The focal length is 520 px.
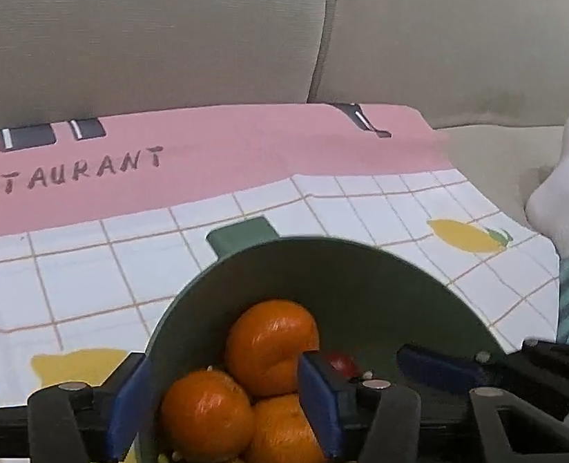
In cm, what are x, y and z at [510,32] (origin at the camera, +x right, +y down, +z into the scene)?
(32.2, -27.6, 63.5)

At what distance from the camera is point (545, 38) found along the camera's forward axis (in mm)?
686

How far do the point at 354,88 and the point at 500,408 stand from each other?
0.486m

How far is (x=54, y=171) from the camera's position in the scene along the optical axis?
0.333 meters

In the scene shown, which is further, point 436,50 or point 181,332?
point 436,50

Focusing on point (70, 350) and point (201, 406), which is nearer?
point (201, 406)

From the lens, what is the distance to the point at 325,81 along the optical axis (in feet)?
1.706

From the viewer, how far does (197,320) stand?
21.8 centimetres

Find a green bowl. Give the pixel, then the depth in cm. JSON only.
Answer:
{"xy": [326, 278], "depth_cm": 26.6}

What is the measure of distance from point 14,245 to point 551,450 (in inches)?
11.63

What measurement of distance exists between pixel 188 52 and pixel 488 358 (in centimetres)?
33.7

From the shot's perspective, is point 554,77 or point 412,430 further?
point 554,77

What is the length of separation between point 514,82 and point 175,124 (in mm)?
526

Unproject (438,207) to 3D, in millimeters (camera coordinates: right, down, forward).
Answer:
(144, -22, 464)

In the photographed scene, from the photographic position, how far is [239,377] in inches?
9.43

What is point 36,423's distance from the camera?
0.263 feet

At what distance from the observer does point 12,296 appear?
25.8cm

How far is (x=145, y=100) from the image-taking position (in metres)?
0.415
